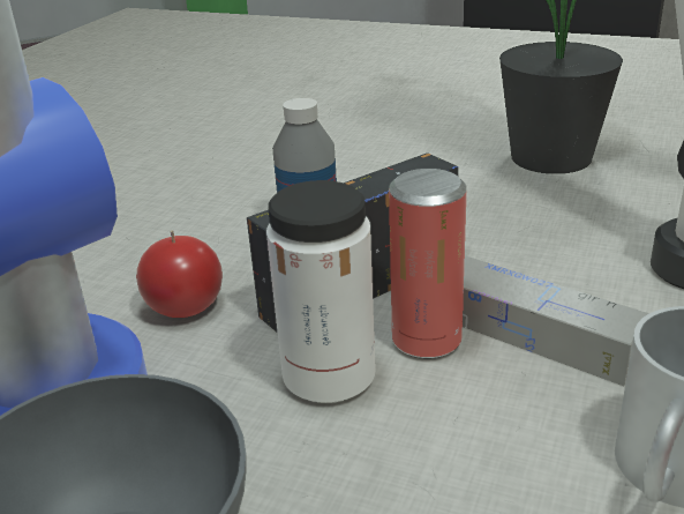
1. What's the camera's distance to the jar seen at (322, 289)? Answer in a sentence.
I'd say 50.3 centimeters.
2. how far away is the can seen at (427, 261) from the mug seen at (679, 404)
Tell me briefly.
Approximately 18.9 centimeters.
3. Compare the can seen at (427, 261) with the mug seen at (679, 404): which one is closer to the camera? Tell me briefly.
The mug, it seems.
